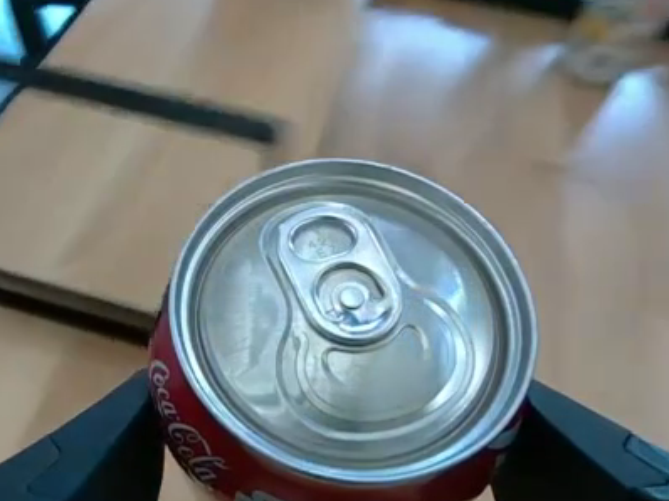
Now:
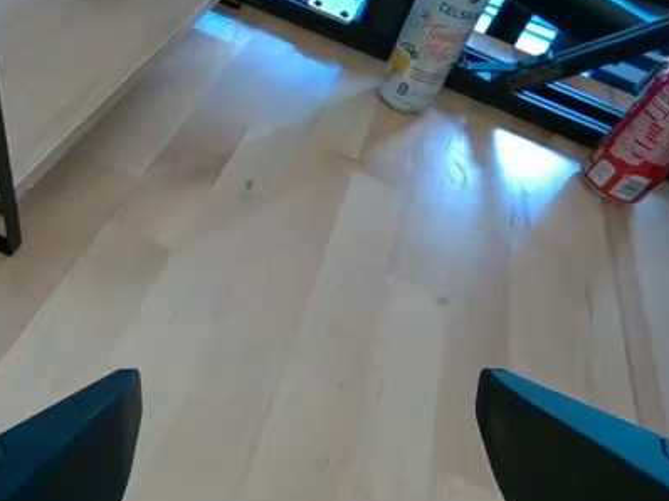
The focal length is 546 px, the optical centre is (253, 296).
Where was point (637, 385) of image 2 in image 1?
out of view
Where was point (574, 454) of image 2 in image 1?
on the gripper
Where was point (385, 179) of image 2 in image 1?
[602, 183]
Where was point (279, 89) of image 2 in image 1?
[452, 92]
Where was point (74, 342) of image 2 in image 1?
hidden
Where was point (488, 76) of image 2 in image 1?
out of view
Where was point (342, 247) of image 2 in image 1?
[582, 287]
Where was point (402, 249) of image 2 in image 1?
[648, 274]
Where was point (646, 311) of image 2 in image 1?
out of view
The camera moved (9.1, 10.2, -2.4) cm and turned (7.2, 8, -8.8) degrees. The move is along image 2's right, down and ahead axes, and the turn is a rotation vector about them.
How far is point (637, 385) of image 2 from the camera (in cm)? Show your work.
In image 1: out of view, so can't triangulate
Estimated depth ~ 37.9 cm
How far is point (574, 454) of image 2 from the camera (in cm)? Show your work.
In image 1: it moves with the camera, so can't triangulate
Estimated depth ~ 7.7 cm
